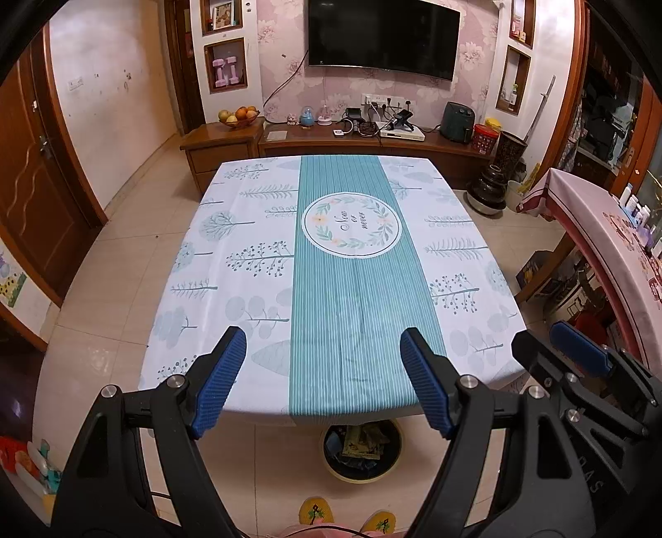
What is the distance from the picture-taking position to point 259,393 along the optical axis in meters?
0.32

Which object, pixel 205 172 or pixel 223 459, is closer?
pixel 223 459

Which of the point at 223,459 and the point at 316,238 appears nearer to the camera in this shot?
the point at 316,238

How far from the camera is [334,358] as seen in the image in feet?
1.18

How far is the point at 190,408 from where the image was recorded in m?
0.06

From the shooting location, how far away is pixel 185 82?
2288mm

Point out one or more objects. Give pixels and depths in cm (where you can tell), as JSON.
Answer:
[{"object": "round bin", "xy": [362, 451], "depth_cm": 64.5}, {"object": "wooden door", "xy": [37, 194]}, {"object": "table", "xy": [248, 257], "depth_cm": 49.1}, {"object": "tv", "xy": [382, 37]}, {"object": "low wooden cabinet", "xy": [352, 142], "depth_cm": 168.2}]

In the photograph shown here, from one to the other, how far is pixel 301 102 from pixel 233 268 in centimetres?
193.0

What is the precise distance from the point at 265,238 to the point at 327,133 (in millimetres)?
1561

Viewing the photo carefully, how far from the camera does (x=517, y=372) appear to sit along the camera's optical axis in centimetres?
32.2

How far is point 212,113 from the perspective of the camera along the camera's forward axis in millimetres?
1735

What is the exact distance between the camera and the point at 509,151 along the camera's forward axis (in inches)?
67.42

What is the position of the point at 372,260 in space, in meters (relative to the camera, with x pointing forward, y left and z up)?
(0.486, -0.089, 0.004)

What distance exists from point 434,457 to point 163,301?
3.552 ft

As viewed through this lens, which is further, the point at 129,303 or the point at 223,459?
the point at 129,303

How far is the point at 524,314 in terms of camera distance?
1188 millimetres

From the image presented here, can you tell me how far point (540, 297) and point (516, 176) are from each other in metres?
1.38

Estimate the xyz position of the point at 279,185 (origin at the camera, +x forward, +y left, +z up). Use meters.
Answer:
(0.659, 0.124, 0.208)
